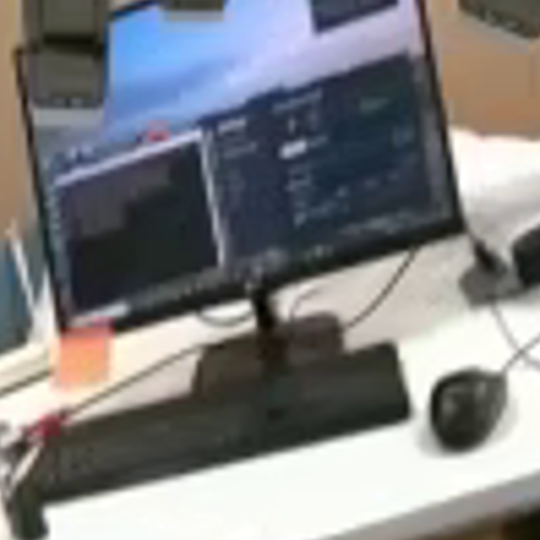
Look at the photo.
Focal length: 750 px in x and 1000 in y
please estimate depth for the spot at (2,122)
Answer: 103.3in
Measure how much further back the spot at (8,90) is relative to the spot at (171,122).
Answer: 64.6in
please estimate depth for the spot at (171,379)
Answer: 41.0in
Can you tell how far the spot at (259,444) is from the camera?
Answer: 30.7in
Which one's further back, the spot at (373,46) or the spot at (362,286)?
Answer: the spot at (362,286)
The spot at (259,444) is how far from the spot at (8,90)?
Answer: 84.8in
